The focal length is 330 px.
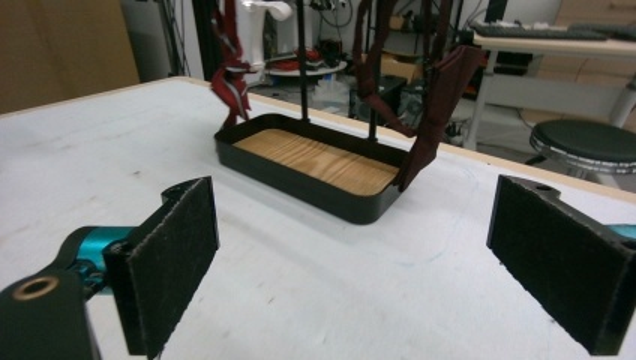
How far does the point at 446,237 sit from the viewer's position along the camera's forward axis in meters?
0.259

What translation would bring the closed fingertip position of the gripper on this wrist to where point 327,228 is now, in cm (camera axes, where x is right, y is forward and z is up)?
(-0.1, 15.4, -3.4)

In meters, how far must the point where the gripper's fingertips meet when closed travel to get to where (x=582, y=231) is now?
0.065

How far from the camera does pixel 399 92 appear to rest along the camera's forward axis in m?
1.680

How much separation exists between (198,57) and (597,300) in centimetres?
165.2

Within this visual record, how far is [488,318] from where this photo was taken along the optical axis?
196mm

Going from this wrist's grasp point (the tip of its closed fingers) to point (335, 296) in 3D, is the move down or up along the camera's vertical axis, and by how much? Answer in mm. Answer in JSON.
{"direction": "down", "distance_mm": 69}

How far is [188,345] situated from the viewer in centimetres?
18.0

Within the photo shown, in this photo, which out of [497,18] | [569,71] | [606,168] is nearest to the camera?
[606,168]

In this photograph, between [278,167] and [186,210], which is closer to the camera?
[186,210]

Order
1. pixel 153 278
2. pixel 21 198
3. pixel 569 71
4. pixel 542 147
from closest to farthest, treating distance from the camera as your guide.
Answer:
pixel 153 278 → pixel 21 198 → pixel 542 147 → pixel 569 71

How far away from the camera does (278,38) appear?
3041 millimetres

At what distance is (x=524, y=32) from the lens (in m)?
1.223

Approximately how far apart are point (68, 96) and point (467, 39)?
100.23 inches

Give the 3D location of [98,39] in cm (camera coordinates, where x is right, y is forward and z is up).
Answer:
(-113.8, 167.7, 72.5)

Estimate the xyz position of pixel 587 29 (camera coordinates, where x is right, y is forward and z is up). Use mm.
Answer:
(1050, 1263, 586)

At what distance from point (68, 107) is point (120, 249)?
1.927 feet

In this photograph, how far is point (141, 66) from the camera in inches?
86.64

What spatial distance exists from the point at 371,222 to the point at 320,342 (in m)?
0.113

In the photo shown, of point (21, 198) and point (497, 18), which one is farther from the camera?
point (497, 18)

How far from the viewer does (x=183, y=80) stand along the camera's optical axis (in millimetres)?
663

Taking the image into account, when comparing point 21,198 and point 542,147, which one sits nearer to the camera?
point 21,198

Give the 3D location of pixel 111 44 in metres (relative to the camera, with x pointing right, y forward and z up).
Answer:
(-1.104, 1.734, 0.725)

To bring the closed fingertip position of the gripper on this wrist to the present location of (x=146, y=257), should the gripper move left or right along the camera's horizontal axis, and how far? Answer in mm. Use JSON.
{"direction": "left", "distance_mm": 42}

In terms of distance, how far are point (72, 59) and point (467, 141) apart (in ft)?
6.768

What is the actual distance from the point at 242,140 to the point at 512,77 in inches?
63.56

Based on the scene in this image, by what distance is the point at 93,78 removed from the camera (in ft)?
5.634
